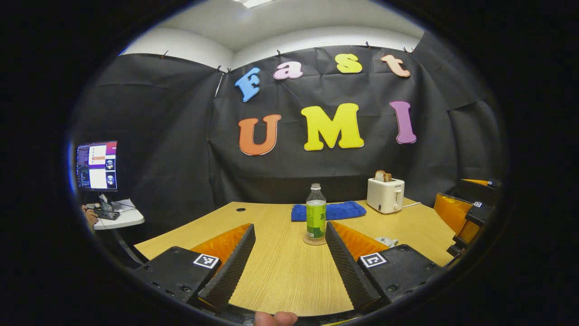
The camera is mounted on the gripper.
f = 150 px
> distance camera the coaster at [315, 242]
Tell me briefly.
Maybe 14.5 inches.
> How far is the spot at pixel [384, 92] from me, looking through this camera? Tell me briefly.
26.0 inches or so.
> How far does the spot at pixel [198, 160] lie from the point of view of this shot? Tell me briefly.
Roughly 33.3 inches from the viewpoint.
> Are the camera and the spot at pixel [235, 214] separated by more than 10 inches? (yes/no)
yes
> Range to the spot at pixel [404, 160]? Answer in a sentence.
It's about 25.9 inches away.
> What's the camera's distance to the spot at pixel [296, 134]? Tell me briefly.
Approximately 32.4 inches.
> how far is the coaster at [315, 242] from the spot at pixel [384, 92] in real life
Answer in a sentence.
It's about 39.2 inches.
